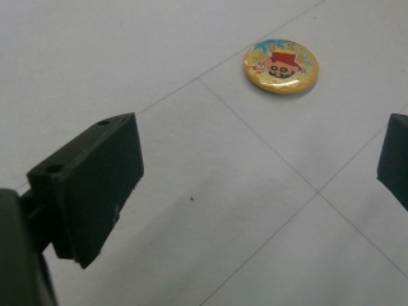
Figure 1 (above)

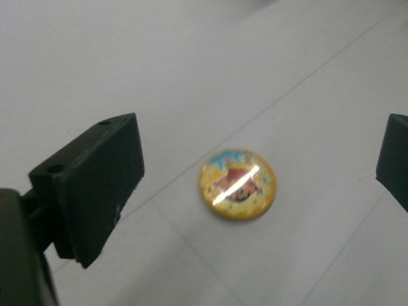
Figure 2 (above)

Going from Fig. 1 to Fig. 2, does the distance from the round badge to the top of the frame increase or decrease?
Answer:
increase
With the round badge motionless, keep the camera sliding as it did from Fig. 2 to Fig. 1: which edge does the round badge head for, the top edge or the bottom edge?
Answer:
the top edge
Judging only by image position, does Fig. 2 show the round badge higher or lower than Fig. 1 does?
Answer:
lower
